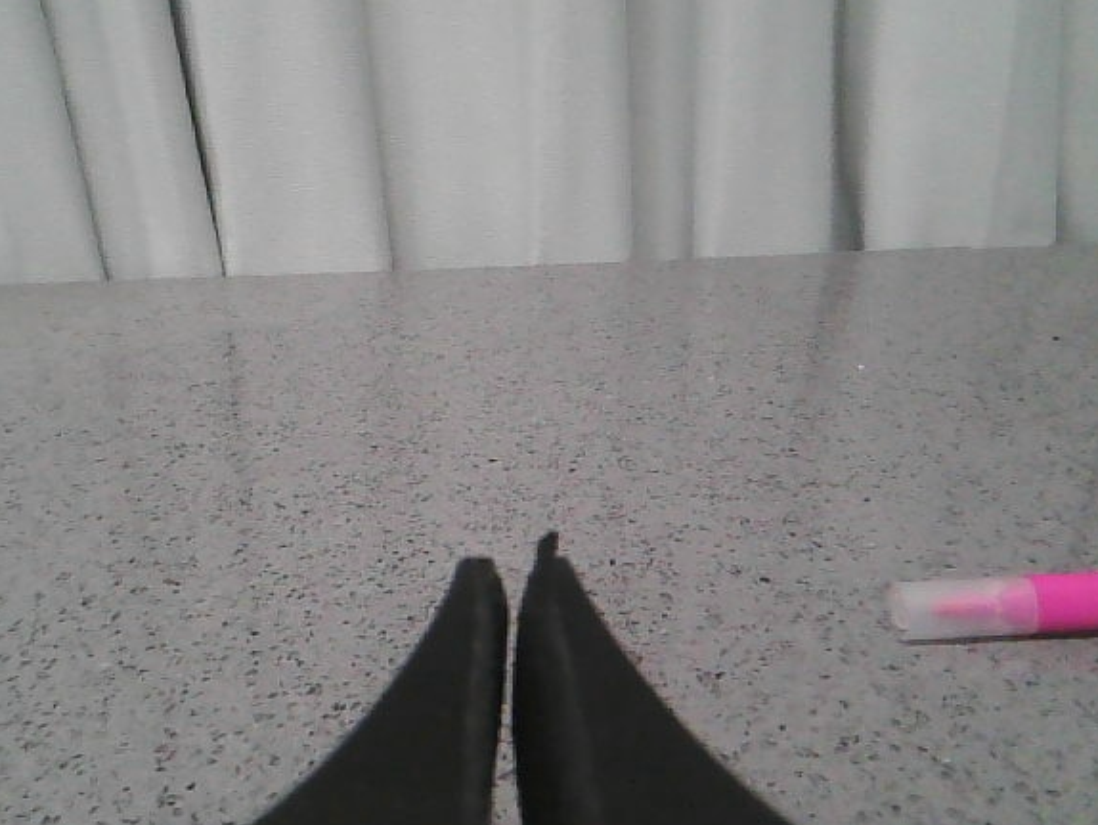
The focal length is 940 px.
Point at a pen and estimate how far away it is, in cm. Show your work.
Position in the image: (1010, 605)
Endpoints: (1006, 577), (1009, 638)
Size in pixels = sqrt((1009 - 1006)^2 + (638 - 577)^2) = 61 px
Physical size: about 1.6 cm
Distance = focal length * physical size / size in pixels = 940 * 1.6 / 61 = 24.7 cm
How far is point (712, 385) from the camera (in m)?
0.423
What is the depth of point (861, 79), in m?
0.613
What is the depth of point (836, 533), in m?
0.307
